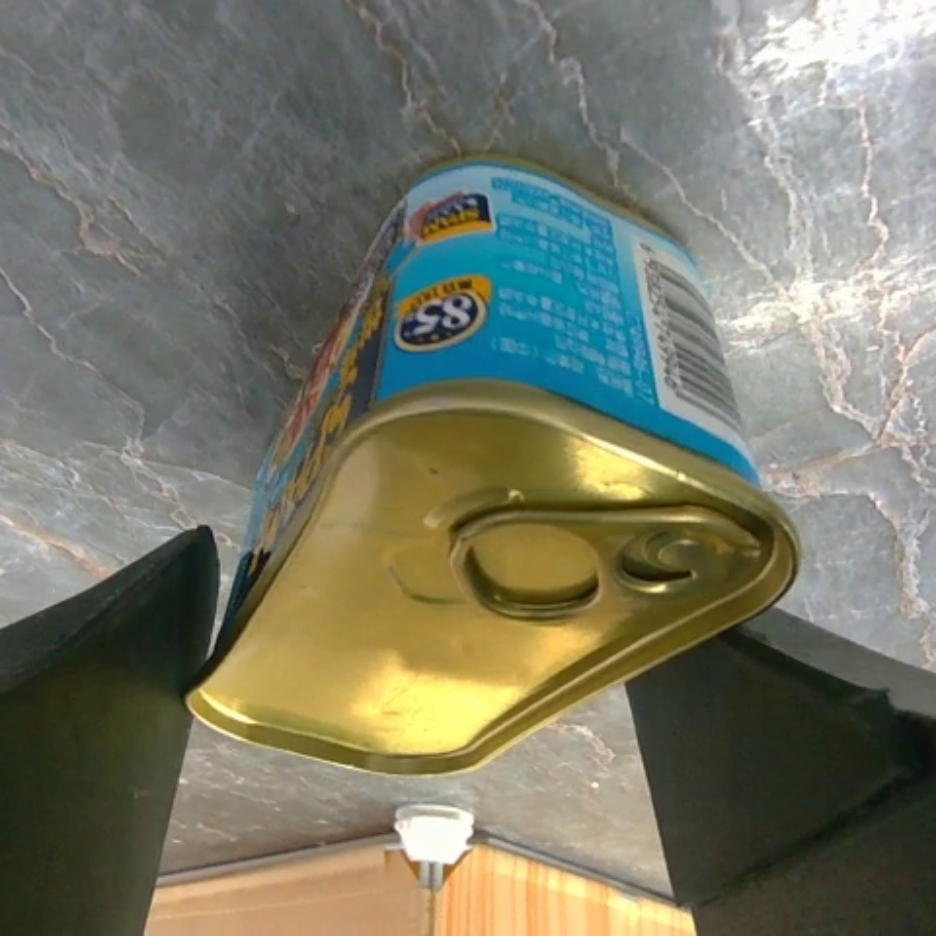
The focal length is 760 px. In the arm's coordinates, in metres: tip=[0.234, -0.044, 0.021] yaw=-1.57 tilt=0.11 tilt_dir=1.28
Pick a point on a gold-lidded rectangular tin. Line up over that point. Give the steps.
Gold-lidded rectangular tin: pixel (511, 507)
Spot straight below the gripper: (409, 556)
Offset right in the picture: about 0.015 m
Offset up in the picture: about 0.061 m
Picture right, in the arm's axes = (cos(yaw), sin(yaw)) = (cos(-1.57), sin(-1.57)) = (0.001, -1.000)
Picture up, in the arm's axes = (-sin(yaw), cos(yaw)) = (1.000, 0.001)
Move = offset right * picture right + offset up * picture up = 0.015 * (0.001, -1.000) + 0.061 * (1.000, 0.001) = (0.061, -0.015) m
Goal = tip + move = (0.234, -0.044) + (0.061, -0.015) = (0.295, -0.059) m
Length of the move = sqrt(0.061^2 + (-0.015)^2) = 0.063 m
Lined up before the move (within 0.02 m)? 0.063 >= 0.02, so no
